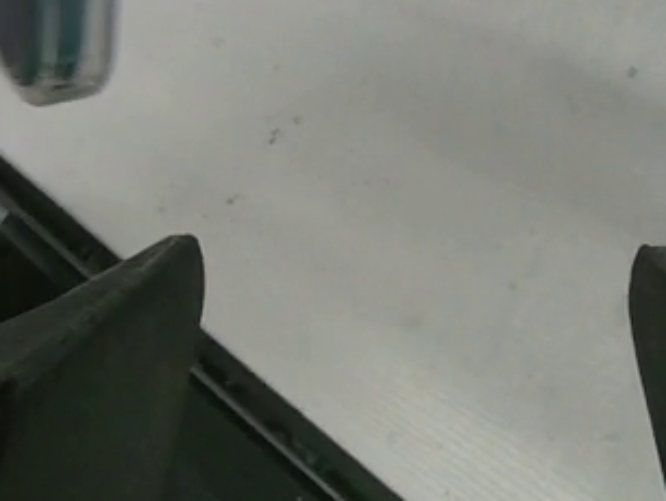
camera proximity pixel x=301, y=181 vs pixel x=144, y=386: pixel x=144, y=386
measured depth of pixel x=438, y=356: 15.9 in
pixel x=560, y=316 to pixel x=438, y=356 straight line: 2.4 in
pixel x=510, y=369 depth estimate: 15.1 in
